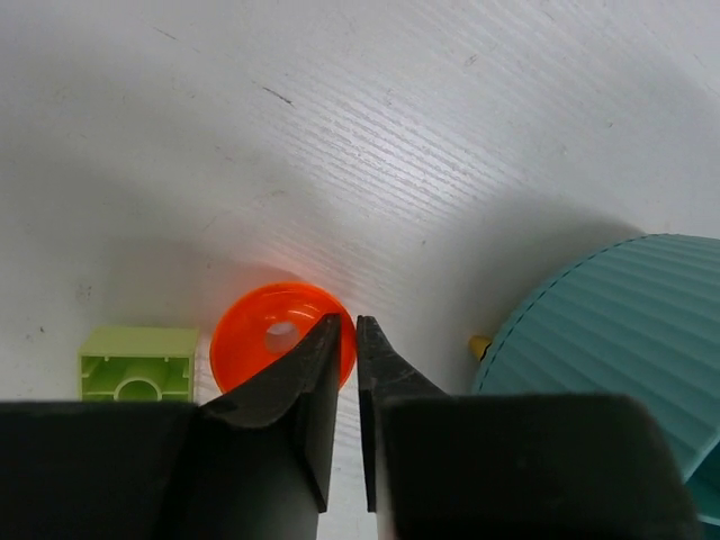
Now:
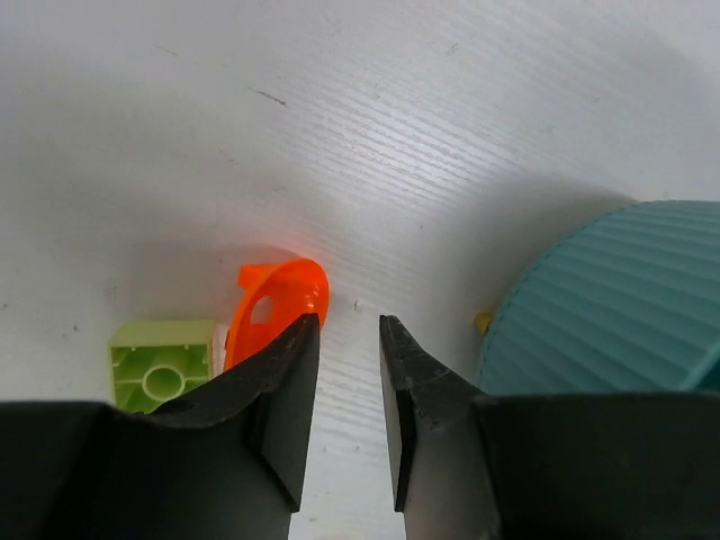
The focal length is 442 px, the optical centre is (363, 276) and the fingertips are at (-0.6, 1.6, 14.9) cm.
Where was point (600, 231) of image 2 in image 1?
[605, 261]
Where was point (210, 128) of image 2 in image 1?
[208, 122]
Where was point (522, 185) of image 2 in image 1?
[529, 206]
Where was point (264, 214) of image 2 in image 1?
[260, 218]
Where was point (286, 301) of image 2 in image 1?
[277, 313]
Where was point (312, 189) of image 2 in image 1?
[312, 196]
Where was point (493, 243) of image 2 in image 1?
[495, 264]
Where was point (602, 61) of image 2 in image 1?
[618, 85]
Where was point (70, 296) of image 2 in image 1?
[37, 294]
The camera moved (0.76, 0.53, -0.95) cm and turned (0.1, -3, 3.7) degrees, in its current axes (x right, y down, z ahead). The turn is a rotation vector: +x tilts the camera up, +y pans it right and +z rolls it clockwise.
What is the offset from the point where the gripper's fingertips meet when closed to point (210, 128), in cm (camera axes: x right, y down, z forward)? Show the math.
Same point in image 1: (208, 122)
Lens distortion: small
Without the rotation = (208, 122) rotated by (-0.1, 3, -3.7) degrees = (224, 135)
Parallax in x = 224 - 210 = 14 px
Pixels from centre = 224 - 363 = -139 px
Depth = (focal length · move right - pixels from centre · move ahead) / parallax = (442 · 0.76 - (-139) · (-0.95)) / 14 = (335.92 - 132.05) / 14 = 203.87 / 14 = 14.6 cm
Right of the camera = (x - centre x) · depth / focal length = (210 - 363) · 14.6 / 442 = -5.1 cm
Down from the camera = (y - centre y) · depth / focal length = (128 - 276) · 14.6 / 442 = -4.9 cm
From the fingertips = (right, down, depth) - fingertips = (-5.1, -4.9, 14.6) - (-0.6, 1.6, 14.9) = (-4.5, -6.5, -0.3) cm
Between the fingers? no
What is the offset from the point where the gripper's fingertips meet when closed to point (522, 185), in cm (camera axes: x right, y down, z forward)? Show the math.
Same point in image 1: (529, 206)
Lens distortion: small
Without the rotation = (529, 206) rotated by (-0.1, 3, -3.7) degrees = (551, 194)
Parallax in x = 551 - 522 = 29 px
Pixels from centre = 551 - 363 = 188 px
Depth = (focal length · move right - pixels from centre · move ahead) / parallax = (442 · 0.76 - 188 · (-0.95)) / 29 = (335.92 - (-178.6)) / 29 = 514.52 / 29 = 17.7 cm
Right of the camera = (x - centre x) · depth / focal length = (522 - 363) · 17.7 / 442 = 6.4 cm
Down from the camera = (y - centre y) · depth / focal length = (185 - 276) · 17.7 / 442 = -3.6 cm
From the fingertips = (right, down, depth) - fingertips = (6.4, -3.6, 17.7) - (-0.6, 1.6, 14.9) = (7.0, -5.2, 2.8) cm
Between the fingers? no
